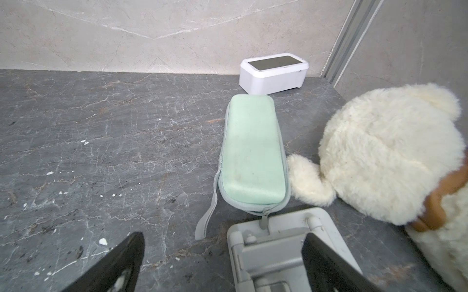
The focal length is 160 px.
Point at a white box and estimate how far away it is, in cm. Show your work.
Location: (273, 75)
Opposite edges: (239, 79), (308, 68)
Size in pixels = √((308 − 239)² + (79 − 68)²) = 70 px
True size ≈ 14.1 cm
Depth = focal length × true size / size in pixels = 160 × 14.1 / 70 = 32.2 cm
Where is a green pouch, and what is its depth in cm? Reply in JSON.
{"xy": [253, 151], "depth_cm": 19.3}
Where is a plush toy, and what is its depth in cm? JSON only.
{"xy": [392, 156], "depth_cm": 13.7}
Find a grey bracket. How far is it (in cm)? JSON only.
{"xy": [278, 242], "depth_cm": 14.0}
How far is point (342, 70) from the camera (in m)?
0.42
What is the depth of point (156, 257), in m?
0.15
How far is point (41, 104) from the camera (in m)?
0.29
